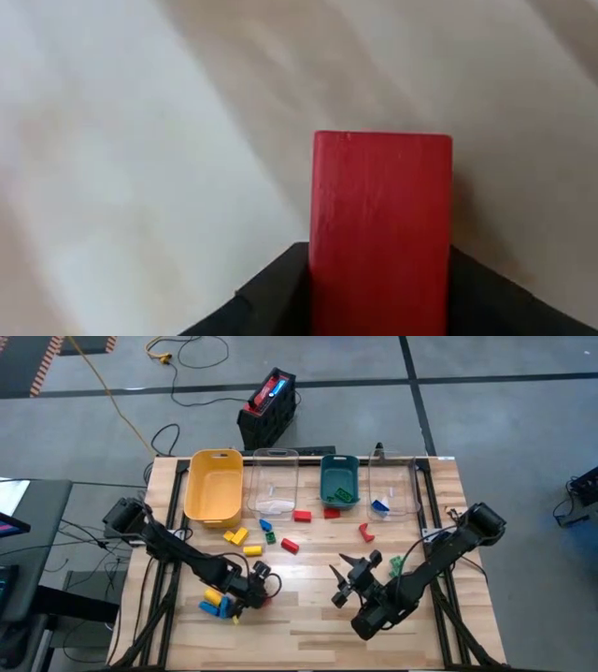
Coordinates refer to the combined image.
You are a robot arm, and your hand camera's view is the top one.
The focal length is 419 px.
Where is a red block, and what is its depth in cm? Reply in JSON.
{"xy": [380, 270], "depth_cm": 8.1}
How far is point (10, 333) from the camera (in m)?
0.145
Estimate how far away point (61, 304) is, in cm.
14.1
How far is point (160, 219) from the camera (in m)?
0.135
